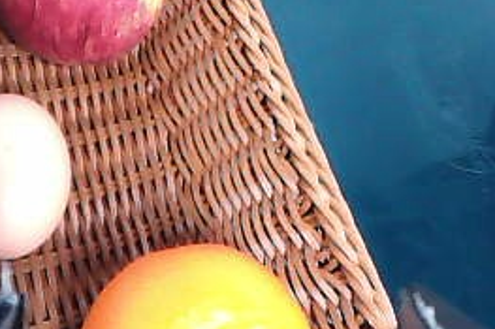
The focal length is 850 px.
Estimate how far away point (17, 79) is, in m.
0.344
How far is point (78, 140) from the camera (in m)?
0.340
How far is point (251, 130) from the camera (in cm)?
32.2
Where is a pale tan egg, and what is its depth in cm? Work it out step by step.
Location: (4, 166)
Endpoints: (6, 94), (6, 258)
Span in pixels = 258 - 94 = 164 px
Real span: about 5.7 cm
Distance = focal length * real span / span in pixels = 850 * 5.7 / 164 = 29.5 cm
